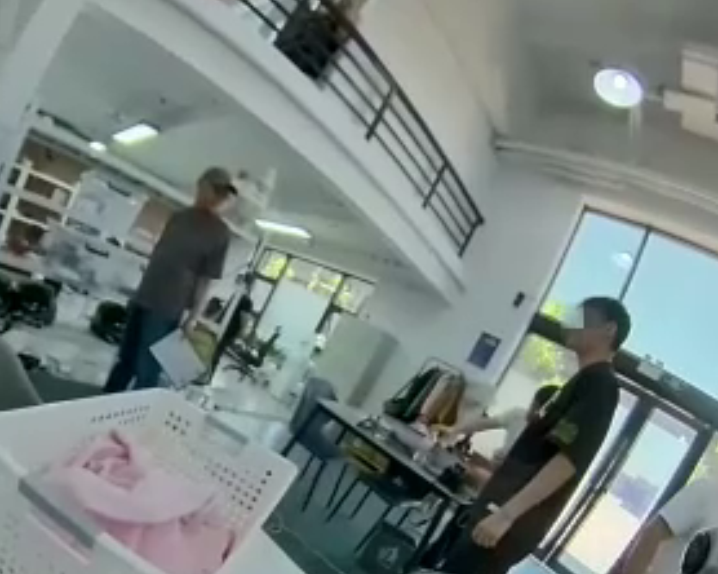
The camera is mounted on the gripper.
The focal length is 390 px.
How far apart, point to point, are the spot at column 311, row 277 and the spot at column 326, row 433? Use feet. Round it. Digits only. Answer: 16
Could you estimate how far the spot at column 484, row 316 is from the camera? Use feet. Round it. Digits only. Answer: 19
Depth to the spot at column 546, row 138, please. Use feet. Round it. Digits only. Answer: 20
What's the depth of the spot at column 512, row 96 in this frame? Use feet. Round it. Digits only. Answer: 19
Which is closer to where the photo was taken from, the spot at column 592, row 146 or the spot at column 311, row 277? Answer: spot at column 592, row 146
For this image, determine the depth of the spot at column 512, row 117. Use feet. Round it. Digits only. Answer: 20
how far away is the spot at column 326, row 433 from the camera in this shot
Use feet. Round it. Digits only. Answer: 9
